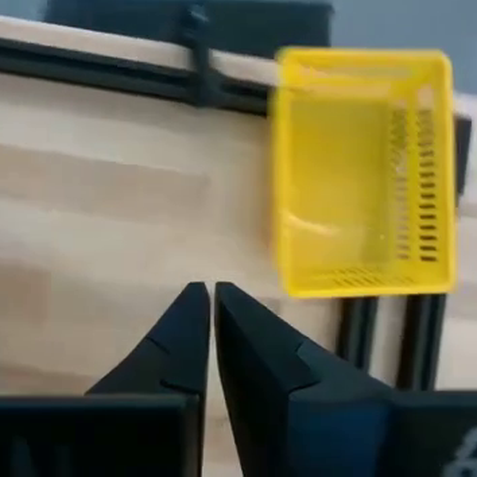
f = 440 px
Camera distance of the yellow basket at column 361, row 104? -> about 345 millimeters
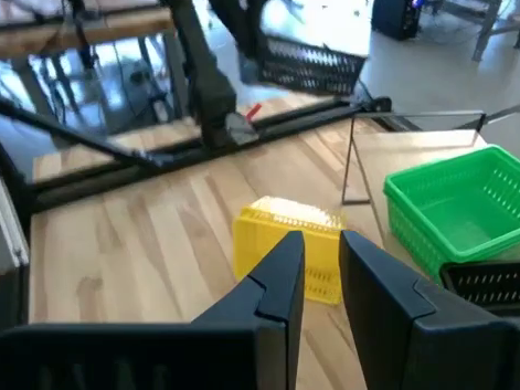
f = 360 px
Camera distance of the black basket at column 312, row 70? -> about 452 millimeters
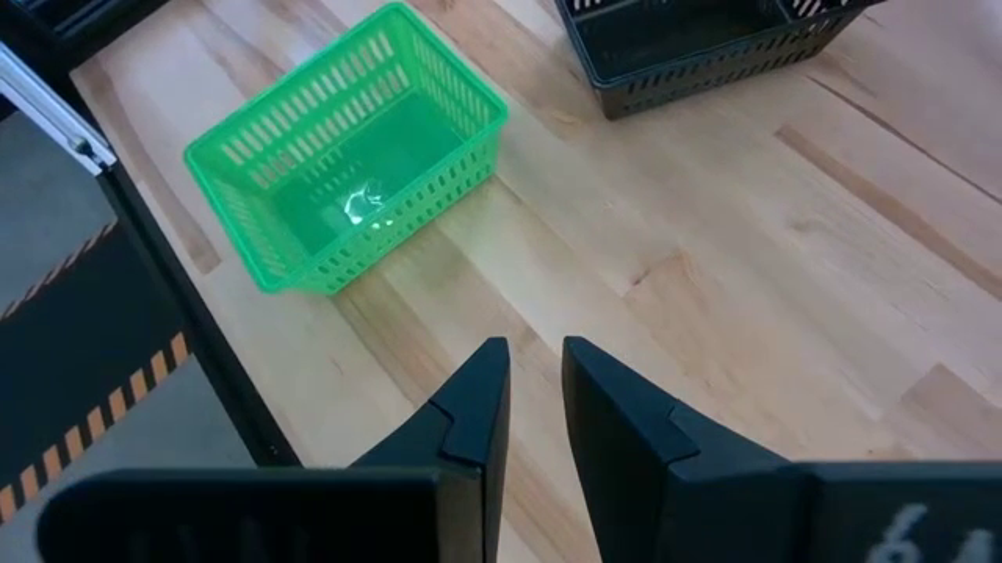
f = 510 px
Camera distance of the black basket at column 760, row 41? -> about 264 millimeters
